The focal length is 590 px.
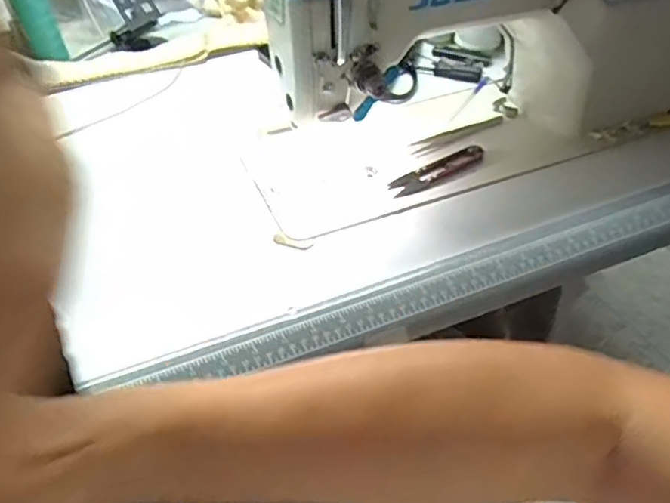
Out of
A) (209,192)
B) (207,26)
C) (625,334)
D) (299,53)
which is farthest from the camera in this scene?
(625,334)

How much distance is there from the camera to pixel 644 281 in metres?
1.495

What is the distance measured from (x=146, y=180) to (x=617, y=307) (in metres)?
1.202

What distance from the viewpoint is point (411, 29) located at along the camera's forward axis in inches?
20.20

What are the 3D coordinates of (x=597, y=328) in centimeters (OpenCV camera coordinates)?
(63.0, 18.8, 141.0)

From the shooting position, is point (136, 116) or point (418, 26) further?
point (136, 116)

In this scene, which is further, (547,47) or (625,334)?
(625,334)

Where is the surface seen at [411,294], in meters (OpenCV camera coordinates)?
(0.065, 0.038, 0.499)

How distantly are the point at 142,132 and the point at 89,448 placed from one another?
0.650 metres

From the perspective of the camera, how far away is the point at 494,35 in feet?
2.515

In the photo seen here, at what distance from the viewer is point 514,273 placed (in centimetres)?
52.5

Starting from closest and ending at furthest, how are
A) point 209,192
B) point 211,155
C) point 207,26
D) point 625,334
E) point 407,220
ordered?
1. point 407,220
2. point 209,192
3. point 211,155
4. point 207,26
5. point 625,334

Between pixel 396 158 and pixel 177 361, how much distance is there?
1.075 feet

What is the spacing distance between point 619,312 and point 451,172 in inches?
40.91

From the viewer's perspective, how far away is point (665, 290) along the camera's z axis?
149.4 centimetres

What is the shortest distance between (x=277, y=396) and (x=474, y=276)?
327mm

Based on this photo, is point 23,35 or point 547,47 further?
point 23,35

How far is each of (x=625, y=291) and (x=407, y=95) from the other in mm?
1008

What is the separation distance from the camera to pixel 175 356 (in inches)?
17.86

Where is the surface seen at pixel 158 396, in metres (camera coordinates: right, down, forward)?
(-0.063, 0.052, 0.207)

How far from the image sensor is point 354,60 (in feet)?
1.659

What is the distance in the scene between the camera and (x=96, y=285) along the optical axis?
0.568 m

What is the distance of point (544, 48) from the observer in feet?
1.951
